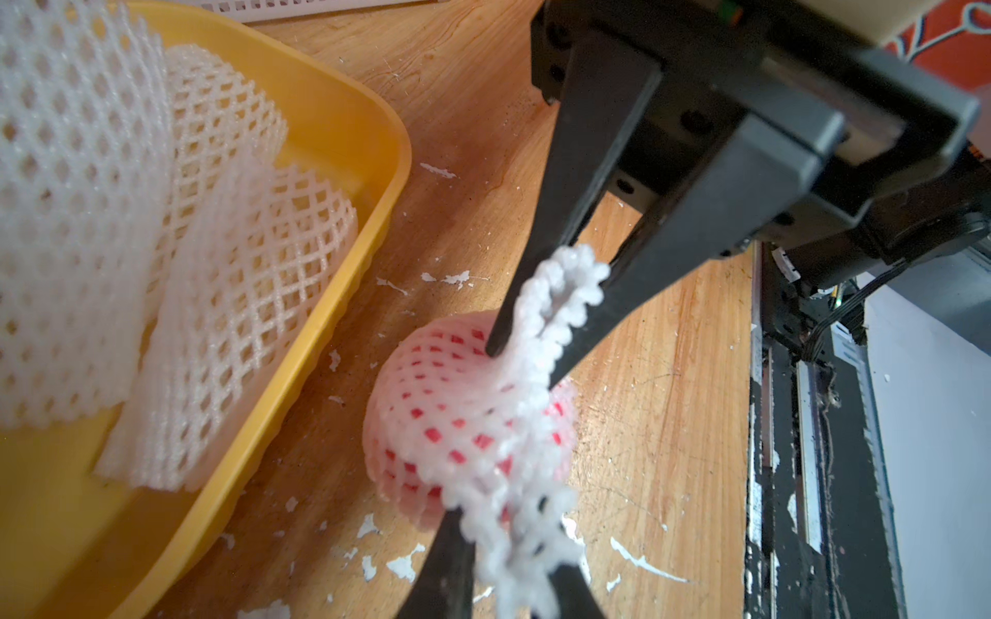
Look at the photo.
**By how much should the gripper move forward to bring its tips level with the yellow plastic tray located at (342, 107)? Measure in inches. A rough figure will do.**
6

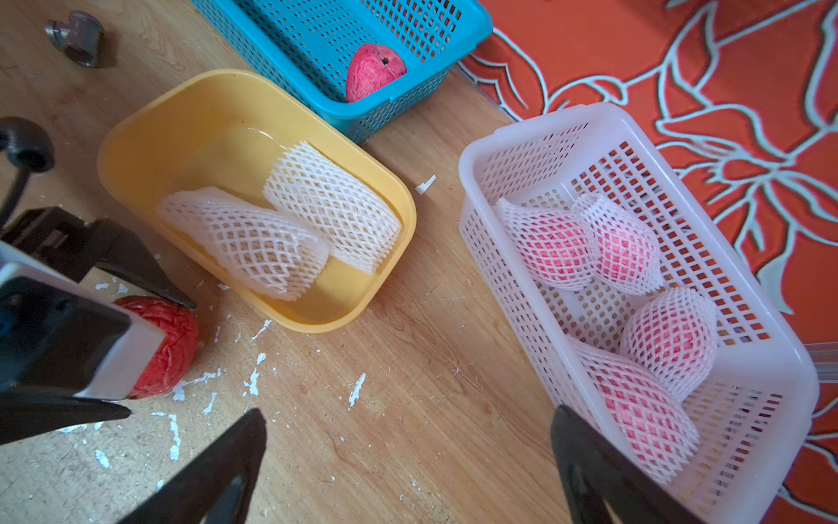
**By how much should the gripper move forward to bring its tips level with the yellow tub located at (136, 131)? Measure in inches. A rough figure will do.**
8

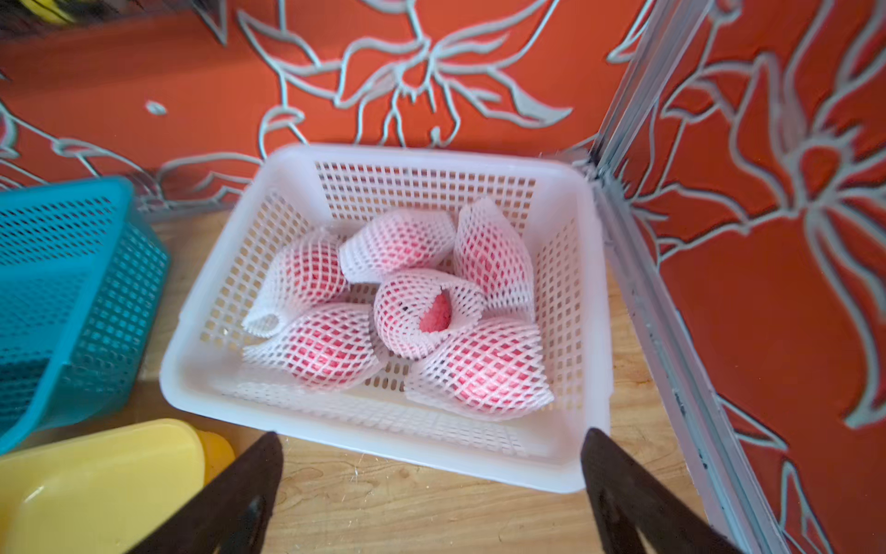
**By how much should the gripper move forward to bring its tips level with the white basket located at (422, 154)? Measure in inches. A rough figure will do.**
11

